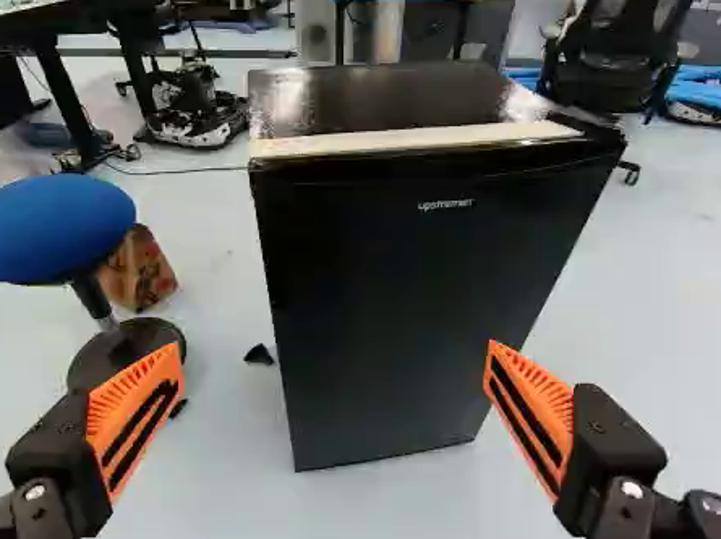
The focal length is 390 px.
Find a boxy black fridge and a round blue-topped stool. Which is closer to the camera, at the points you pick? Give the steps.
Boxy black fridge: at (404, 285), depth ≈ 56.2 cm
Round blue-topped stool: at (47, 229), depth ≈ 67.9 cm
Comparison: 56.2 < 67.9
Closer: boxy black fridge
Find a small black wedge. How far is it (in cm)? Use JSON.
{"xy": [260, 355], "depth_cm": 118.6}
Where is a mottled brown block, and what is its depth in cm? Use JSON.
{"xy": [136, 269], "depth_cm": 122.8}
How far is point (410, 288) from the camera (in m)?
0.569
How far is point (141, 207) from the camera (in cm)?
183.9
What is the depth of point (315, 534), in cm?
83.3
